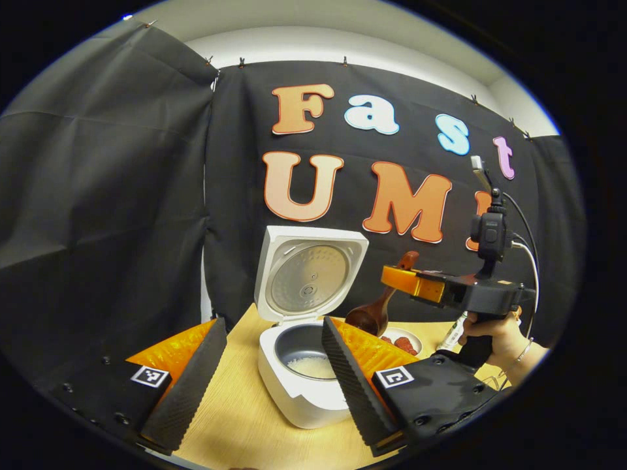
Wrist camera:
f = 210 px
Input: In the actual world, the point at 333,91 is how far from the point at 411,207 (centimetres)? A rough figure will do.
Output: 70 cm.
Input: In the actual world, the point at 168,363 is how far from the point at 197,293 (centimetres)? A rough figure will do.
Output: 90 cm.
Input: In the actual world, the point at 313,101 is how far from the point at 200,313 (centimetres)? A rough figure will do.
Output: 127 cm.
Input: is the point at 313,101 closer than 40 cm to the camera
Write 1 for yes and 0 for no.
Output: 0
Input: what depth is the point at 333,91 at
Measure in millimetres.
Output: 762 mm.
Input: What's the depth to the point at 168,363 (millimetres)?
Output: 67 mm.
